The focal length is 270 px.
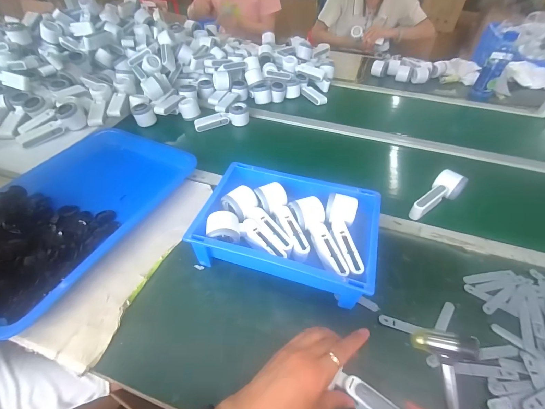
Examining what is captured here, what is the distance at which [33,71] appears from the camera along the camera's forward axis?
795 mm

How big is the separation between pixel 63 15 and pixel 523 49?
6.591 ft

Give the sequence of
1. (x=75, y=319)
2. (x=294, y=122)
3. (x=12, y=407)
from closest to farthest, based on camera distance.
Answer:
1. (x=75, y=319)
2. (x=12, y=407)
3. (x=294, y=122)

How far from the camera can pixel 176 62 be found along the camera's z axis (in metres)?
0.931

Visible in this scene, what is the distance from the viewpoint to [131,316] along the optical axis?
0.443 meters

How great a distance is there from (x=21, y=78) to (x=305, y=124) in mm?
815

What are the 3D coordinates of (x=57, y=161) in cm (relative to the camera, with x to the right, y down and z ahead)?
(-53.0, -10.7, 66.9)

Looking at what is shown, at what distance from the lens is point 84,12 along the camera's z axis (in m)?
0.968

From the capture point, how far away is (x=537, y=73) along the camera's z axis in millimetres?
1210

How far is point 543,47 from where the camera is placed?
4.570ft

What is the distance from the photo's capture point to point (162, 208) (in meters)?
0.597

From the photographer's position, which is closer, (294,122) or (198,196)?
(198,196)

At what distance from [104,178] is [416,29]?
1708 millimetres

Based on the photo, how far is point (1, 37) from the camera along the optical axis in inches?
32.52

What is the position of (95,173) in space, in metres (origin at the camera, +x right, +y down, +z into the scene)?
(-0.418, -0.072, 0.644)

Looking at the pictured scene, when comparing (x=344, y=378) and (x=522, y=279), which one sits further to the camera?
(x=522, y=279)

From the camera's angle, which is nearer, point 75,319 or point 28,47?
point 75,319

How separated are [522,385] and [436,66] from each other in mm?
1233

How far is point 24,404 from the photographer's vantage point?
53.9 centimetres

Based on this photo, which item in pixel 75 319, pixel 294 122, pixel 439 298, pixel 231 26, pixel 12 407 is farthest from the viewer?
pixel 231 26

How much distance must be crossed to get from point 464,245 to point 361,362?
0.323 metres

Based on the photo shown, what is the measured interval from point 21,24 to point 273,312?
1162 mm

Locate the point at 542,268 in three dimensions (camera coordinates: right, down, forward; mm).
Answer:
(502, 118, 512)
